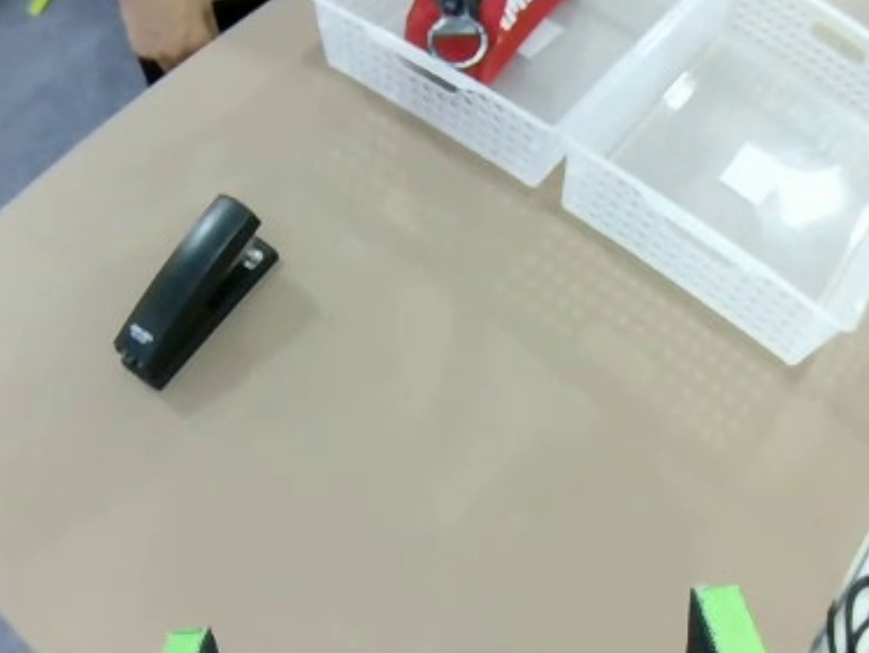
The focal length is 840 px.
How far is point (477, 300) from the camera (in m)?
0.531
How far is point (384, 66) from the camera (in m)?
0.565
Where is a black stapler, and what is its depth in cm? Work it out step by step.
Position in the image: (219, 261)
Edge pixels: (129, 366), (257, 216)
Size in pixels = sqrt((257 - 129)**2 + (366 - 216)**2) = 197 px
Physical size ~ 11.7 cm
Distance from the camera = focal length * physical size / size in pixels = 840 * 11.7 / 197 = 49.9 cm
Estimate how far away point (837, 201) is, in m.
0.567
